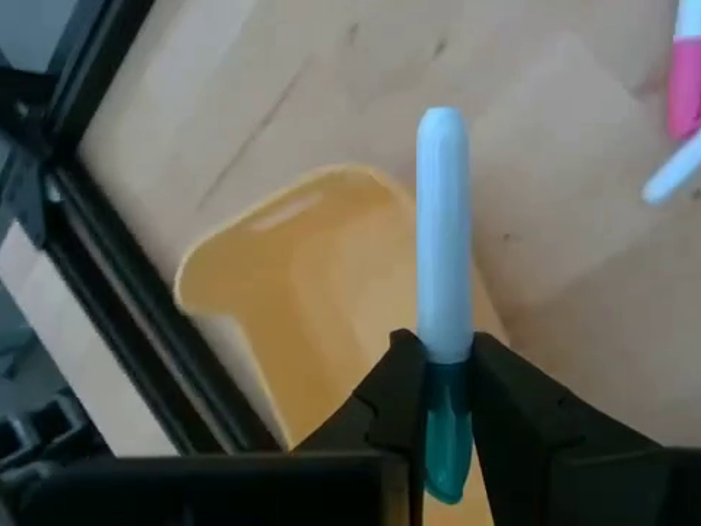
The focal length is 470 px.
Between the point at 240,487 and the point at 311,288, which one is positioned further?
the point at 311,288

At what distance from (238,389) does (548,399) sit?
30.4 centimetres

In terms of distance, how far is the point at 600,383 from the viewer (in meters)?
0.226

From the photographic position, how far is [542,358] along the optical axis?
239mm

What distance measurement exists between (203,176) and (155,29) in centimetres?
10.0

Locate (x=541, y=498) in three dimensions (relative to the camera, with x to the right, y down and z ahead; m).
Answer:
(0.026, 0.032, 0.061)

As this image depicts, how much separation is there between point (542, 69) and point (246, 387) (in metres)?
0.276

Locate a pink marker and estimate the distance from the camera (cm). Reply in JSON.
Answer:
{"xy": [687, 73], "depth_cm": 17.9}

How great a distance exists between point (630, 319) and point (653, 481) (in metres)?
0.207

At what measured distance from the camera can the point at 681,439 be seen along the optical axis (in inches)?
8.35

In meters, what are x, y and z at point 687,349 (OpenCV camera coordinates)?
(0.156, 0.040, 0.203)

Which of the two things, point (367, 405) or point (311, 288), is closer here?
point (367, 405)

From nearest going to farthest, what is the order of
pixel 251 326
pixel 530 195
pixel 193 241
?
pixel 530 195 < pixel 251 326 < pixel 193 241

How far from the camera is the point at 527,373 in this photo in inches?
3.15

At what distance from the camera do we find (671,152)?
0.191m

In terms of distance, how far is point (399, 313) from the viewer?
26.9 centimetres

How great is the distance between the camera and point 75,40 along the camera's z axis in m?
0.352

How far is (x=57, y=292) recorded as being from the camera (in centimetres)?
42.3
